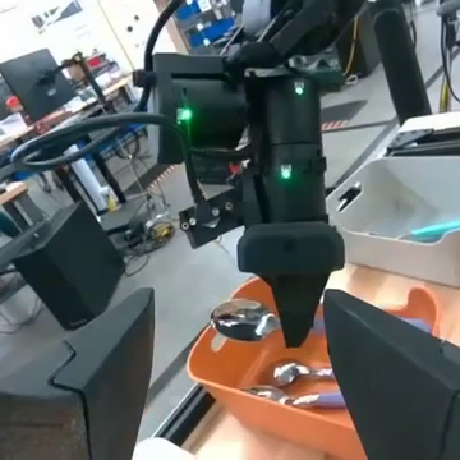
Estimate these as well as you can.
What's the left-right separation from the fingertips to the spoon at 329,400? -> About 4.0 in right.
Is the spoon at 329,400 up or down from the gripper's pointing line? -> Move the gripper down.
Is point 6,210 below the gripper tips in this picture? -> No.
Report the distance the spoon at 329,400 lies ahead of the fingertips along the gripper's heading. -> 7.9 in more.
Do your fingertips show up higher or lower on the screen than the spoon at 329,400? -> The fingertips are higher in the picture.
